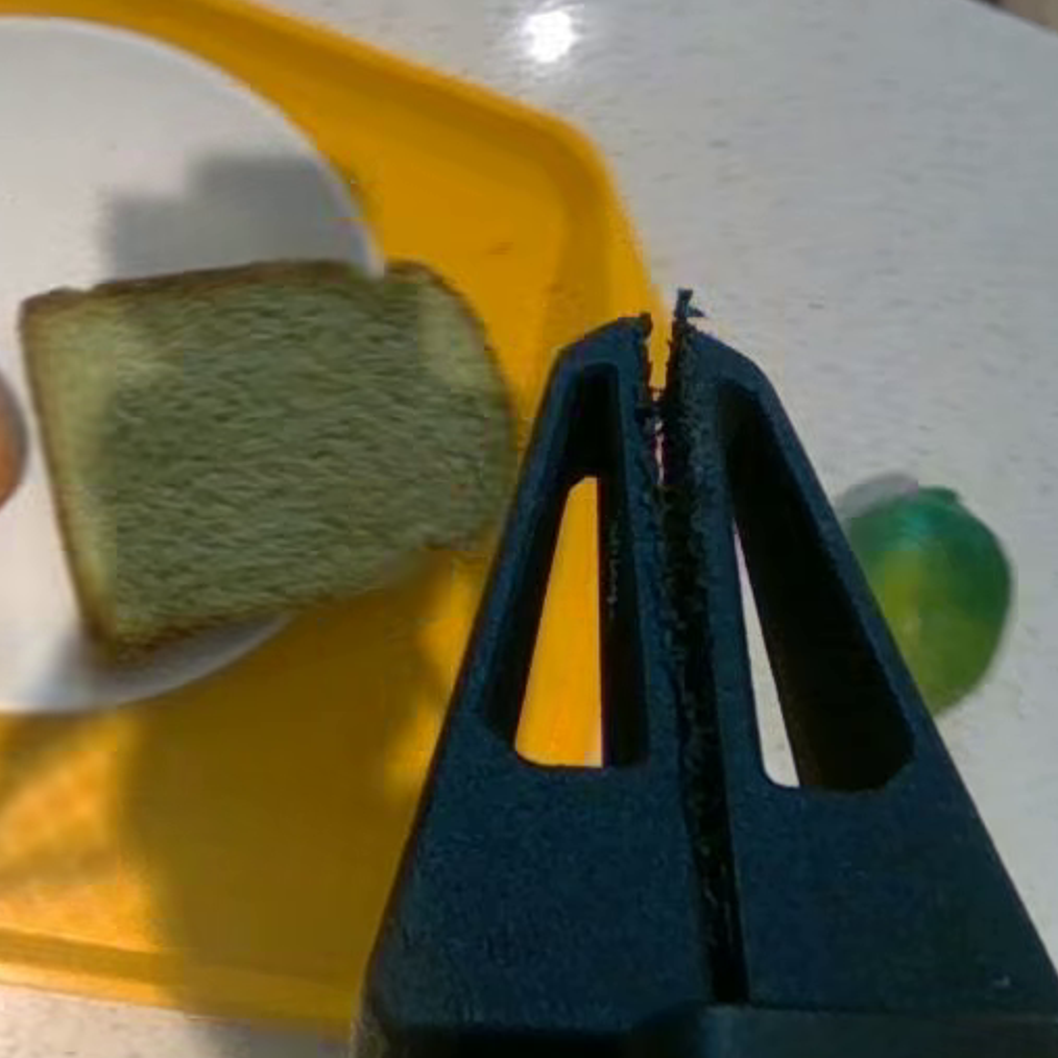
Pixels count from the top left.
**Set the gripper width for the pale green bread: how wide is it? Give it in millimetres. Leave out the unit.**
131

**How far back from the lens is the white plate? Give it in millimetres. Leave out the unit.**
395

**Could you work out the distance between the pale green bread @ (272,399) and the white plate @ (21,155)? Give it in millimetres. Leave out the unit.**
104

